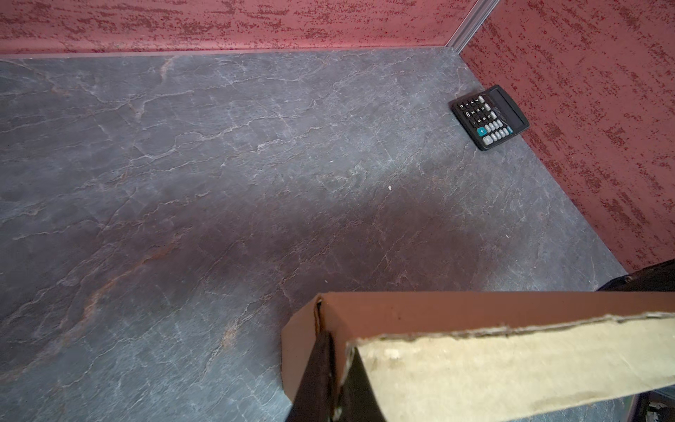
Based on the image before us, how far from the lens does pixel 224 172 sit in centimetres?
28.6

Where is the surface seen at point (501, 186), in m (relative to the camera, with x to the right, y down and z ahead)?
(0.329, -0.042, 0.467)

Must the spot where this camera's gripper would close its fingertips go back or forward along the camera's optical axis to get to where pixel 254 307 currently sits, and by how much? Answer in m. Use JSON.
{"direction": "forward", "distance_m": 0.146}

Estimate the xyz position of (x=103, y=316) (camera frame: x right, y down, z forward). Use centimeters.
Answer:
(-19.5, 8.5, 19.9)

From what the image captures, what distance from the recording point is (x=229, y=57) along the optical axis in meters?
0.360

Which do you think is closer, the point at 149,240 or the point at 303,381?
the point at 303,381

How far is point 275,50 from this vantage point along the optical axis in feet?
1.315

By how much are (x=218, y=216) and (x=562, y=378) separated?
29.4 centimetres

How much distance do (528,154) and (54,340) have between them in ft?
2.600

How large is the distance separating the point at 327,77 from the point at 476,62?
1.668 ft

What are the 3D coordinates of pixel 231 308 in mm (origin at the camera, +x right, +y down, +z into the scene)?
(-102, 91, 233)

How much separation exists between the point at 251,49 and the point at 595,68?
2.271 ft

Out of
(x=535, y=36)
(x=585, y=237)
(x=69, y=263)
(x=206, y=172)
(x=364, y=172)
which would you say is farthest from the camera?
(x=535, y=36)

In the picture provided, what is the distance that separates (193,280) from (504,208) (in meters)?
0.509

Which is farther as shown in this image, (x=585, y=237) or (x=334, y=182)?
(x=585, y=237)

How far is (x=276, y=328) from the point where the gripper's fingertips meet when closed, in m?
0.168

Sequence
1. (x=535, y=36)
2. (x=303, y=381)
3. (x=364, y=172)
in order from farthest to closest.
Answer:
(x=535, y=36), (x=364, y=172), (x=303, y=381)

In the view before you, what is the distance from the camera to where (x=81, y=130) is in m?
0.251

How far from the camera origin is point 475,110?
511 millimetres

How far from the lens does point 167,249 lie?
9.23 inches

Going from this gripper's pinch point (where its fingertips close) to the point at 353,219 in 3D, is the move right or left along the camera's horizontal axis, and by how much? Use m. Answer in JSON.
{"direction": "right", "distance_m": 0.025}

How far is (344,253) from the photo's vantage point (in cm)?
29.7

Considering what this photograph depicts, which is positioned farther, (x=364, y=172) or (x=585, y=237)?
(x=585, y=237)

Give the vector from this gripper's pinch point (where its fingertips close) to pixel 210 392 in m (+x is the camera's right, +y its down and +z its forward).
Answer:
(-0.106, 0.096, 0.109)

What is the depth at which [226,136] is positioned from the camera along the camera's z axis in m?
0.307

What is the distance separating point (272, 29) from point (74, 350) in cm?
45.2

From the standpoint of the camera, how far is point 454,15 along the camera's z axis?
1.961 feet
